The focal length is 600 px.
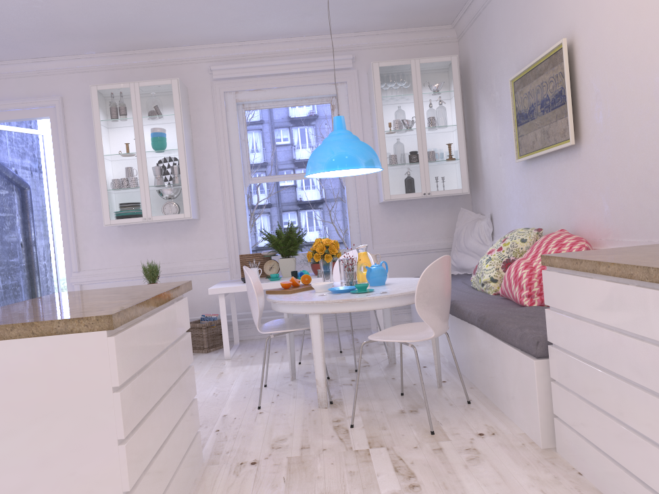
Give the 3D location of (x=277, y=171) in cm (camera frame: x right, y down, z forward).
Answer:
(-53, -77, 614)

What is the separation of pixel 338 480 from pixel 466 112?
4406mm

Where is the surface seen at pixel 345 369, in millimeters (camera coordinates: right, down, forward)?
(112, 890, 4342)

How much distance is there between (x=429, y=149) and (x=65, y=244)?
371cm

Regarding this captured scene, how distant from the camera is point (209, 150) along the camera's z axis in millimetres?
5965

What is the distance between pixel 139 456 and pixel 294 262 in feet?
11.8

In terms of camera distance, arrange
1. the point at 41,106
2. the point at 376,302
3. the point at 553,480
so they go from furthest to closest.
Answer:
the point at 41,106 > the point at 376,302 > the point at 553,480

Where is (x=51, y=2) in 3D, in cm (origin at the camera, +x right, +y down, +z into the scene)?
(-211, -186, 454)

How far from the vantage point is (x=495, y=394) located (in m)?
3.23

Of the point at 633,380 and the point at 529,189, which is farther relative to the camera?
the point at 529,189

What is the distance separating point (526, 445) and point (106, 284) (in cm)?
456

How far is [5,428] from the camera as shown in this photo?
174 cm

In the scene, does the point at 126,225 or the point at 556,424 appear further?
the point at 126,225

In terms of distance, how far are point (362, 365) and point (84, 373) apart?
290 centimetres

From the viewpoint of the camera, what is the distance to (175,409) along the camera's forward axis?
7.79 feet

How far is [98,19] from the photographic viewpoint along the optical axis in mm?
4976

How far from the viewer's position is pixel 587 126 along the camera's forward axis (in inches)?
137

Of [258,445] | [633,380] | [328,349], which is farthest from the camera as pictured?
[328,349]

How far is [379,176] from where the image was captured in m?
5.76

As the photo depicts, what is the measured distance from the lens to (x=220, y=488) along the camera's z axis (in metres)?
2.50

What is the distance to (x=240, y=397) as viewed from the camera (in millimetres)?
3856

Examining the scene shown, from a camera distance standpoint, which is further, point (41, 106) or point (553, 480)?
point (41, 106)

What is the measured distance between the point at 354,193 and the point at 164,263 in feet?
6.65
